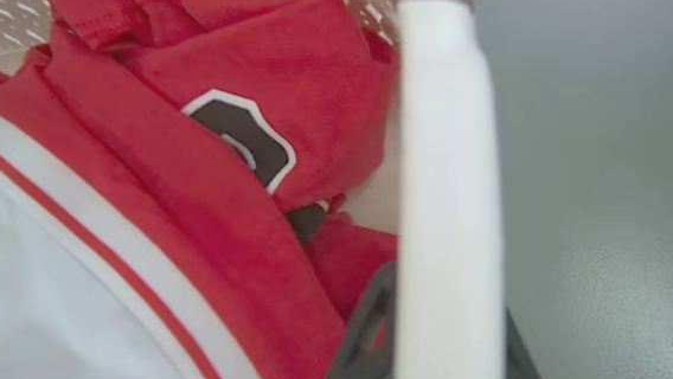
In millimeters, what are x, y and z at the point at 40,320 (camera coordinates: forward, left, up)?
(168, 81, -36)

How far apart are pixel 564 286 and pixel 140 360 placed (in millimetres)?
137

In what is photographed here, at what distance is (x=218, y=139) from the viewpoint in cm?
18.1

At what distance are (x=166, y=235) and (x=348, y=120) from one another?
6.3 cm

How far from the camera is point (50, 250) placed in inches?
6.60

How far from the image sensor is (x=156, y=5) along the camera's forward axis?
0.187 meters

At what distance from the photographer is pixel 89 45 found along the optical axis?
7.41 inches

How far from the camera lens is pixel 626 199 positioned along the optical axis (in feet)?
0.628

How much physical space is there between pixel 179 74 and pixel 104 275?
6.2 centimetres

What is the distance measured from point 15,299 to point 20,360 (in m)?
0.019

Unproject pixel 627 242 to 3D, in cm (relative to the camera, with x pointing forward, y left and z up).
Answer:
(19.0, -10.0, -1.8)

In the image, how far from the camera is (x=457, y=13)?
0.240 feet

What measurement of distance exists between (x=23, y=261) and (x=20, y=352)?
2.7cm

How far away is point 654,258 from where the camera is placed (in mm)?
187

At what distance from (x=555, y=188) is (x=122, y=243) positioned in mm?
140

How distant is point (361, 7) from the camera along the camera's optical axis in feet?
0.576

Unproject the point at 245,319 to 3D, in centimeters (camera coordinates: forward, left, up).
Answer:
(16.4, 2.5, -3.6)

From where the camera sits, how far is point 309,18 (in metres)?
0.170
